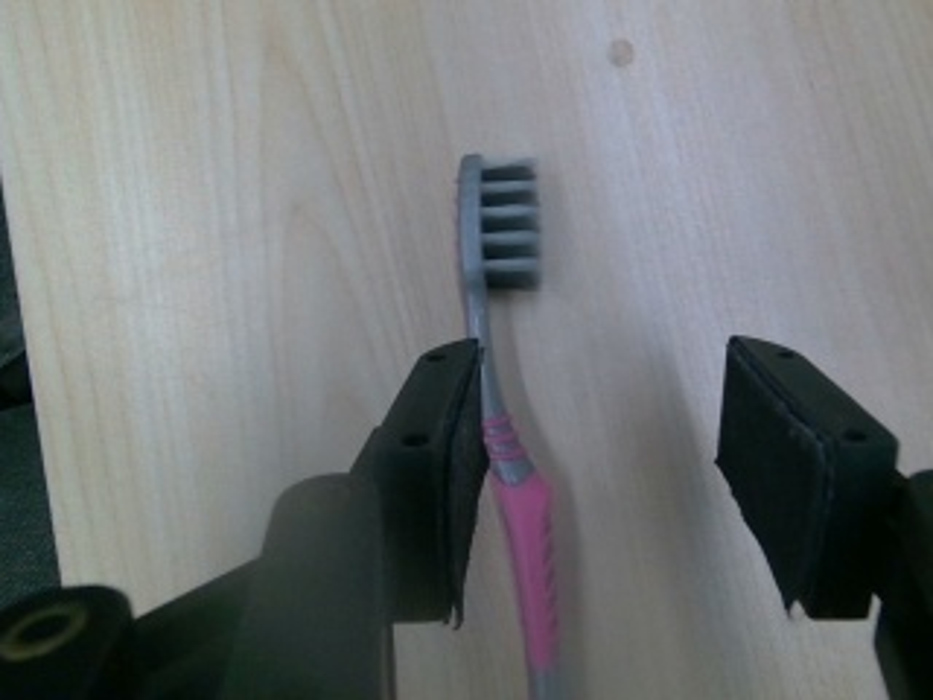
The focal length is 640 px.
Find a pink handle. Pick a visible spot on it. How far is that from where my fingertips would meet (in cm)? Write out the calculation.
Where the fingertips would meet: pixel (597, 386), depth ≈ 11.2 cm
Pink handle: pixel (523, 500), depth ≈ 13.0 cm
Forward = object depth - fingertip depth = 13.0 - 11.2 = 1.8 cm
Right of the fingertips ≈ -1.4 cm
Down from the fingertips ≈ 2.4 cm
Straight-line distance = sqrt(forward^2 + right^2 + down^2) = sqrt(1.8^2 + (-1.4)^2 + 2.4^2) = 3.3 cm
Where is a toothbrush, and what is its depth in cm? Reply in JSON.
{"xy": [500, 202], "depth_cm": 13.7}
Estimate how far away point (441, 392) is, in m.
0.083
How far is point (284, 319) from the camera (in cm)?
14.3
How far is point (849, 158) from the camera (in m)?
0.140
